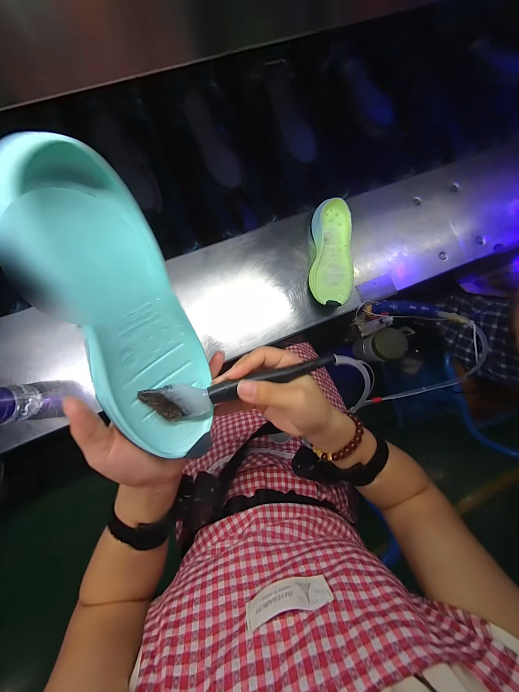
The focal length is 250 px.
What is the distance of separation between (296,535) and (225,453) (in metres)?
0.158

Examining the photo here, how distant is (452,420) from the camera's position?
3.679 feet

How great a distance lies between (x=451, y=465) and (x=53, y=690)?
59.84 inches

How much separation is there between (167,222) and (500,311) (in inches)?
33.92

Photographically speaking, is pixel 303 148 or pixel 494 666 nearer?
pixel 494 666

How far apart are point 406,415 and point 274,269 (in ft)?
3.532

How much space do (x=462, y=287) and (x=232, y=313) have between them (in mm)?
704

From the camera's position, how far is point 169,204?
21.99 inches

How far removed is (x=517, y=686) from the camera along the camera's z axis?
138mm

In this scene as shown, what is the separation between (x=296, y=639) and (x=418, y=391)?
0.471 metres

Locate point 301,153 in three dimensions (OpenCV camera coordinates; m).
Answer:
(0.096, -0.444, 0.584)

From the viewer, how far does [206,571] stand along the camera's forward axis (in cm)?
23.4

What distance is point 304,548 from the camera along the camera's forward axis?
0.246 meters

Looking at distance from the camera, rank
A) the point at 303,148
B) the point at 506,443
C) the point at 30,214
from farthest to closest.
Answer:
the point at 506,443, the point at 303,148, the point at 30,214

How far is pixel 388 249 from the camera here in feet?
1.915

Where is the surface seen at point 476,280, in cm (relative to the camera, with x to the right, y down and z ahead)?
(64.3, -19.5, 74.8)

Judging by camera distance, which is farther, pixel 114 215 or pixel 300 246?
pixel 300 246

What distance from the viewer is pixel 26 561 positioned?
1722 millimetres

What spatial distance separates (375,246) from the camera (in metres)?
0.579

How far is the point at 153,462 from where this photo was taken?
210 mm

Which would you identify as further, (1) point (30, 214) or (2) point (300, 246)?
(2) point (300, 246)

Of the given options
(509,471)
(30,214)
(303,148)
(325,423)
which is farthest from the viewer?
(509,471)

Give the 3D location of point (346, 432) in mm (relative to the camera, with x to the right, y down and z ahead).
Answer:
(88, 87, 254)
